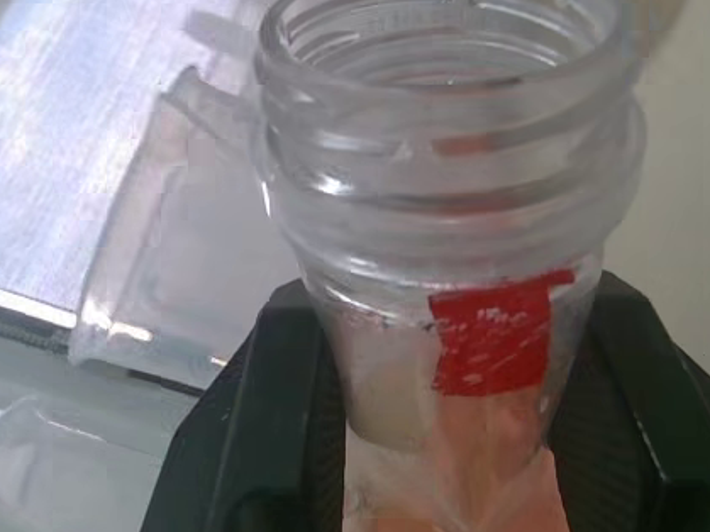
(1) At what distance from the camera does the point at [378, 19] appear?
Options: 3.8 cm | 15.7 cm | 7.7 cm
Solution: 7.7 cm
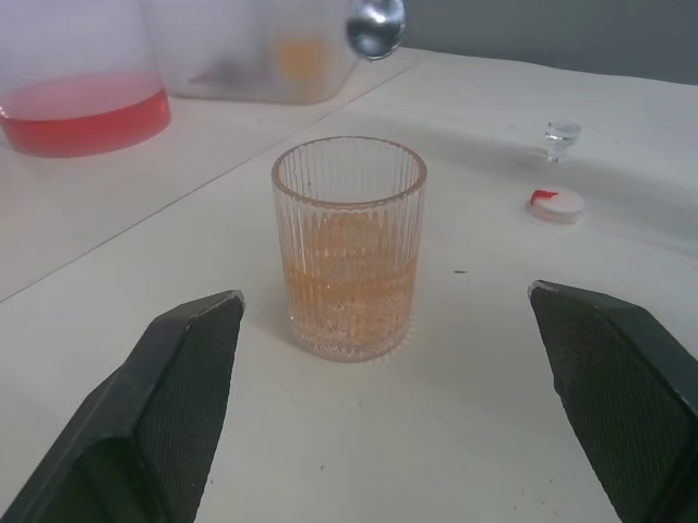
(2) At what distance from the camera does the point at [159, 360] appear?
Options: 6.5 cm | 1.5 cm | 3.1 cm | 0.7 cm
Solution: 6.5 cm
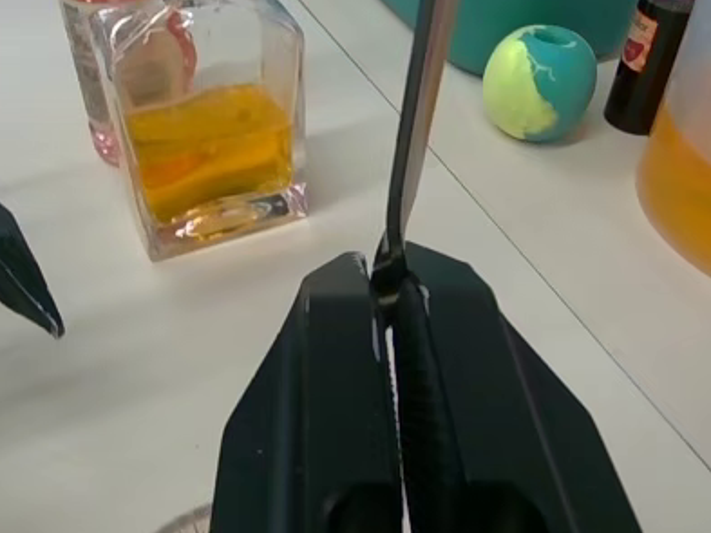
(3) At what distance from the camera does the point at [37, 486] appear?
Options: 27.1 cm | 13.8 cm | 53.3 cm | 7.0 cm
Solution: 27.1 cm
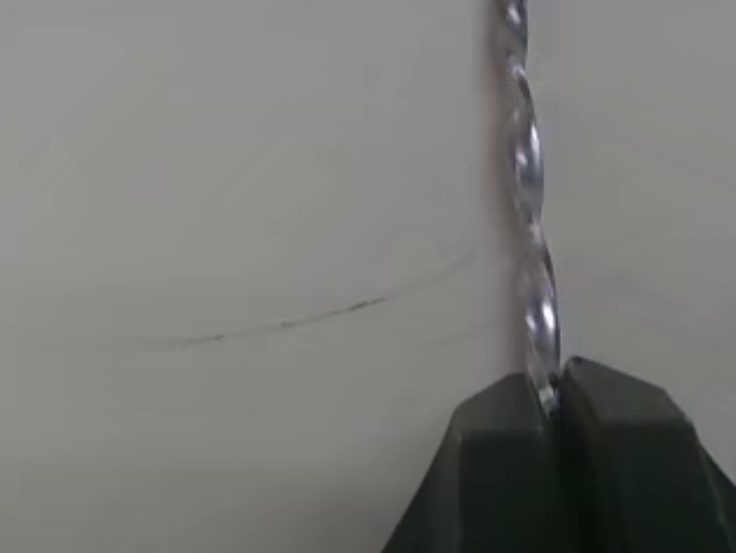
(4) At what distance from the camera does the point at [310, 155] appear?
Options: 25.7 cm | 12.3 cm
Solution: 12.3 cm
